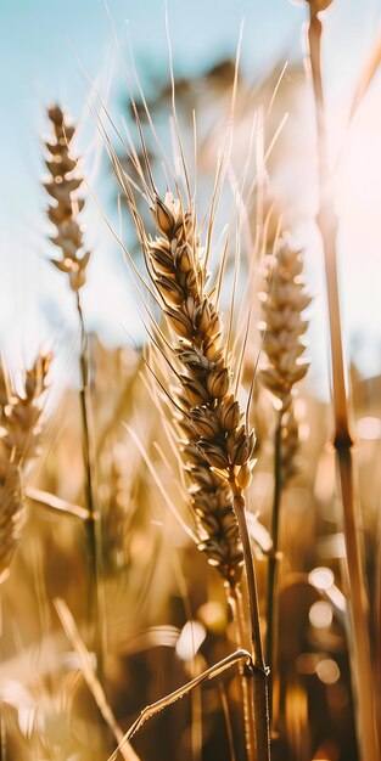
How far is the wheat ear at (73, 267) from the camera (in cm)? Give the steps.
Opposite edges: (48, 108), (102, 663)
Physical size ≈ 23.4 cm
Apparent size = √((102 - 48)² + (663 - 108)²) = 558 px
Focal length ≈ 820 px
Depth = focal length · physical size / apparent size = 820 · 23.4 / 558 = 34.4 cm
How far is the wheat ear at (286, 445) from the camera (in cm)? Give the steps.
Opposite edges: (289, 244), (271, 686)
Physical size ≈ 16.9 cm
Apparent size = √((289 - 271)² + (686 - 244)²) = 442 px
Depth = focal length · physical size / apparent size = 820 · 16.9 / 442 = 31.4 cm
